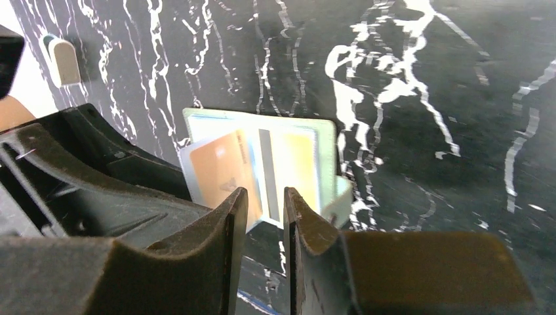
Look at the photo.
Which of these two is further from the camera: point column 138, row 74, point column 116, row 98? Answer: point column 116, row 98
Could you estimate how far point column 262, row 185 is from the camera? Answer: 24.5 cm
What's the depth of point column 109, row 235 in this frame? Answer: 17.3 cm
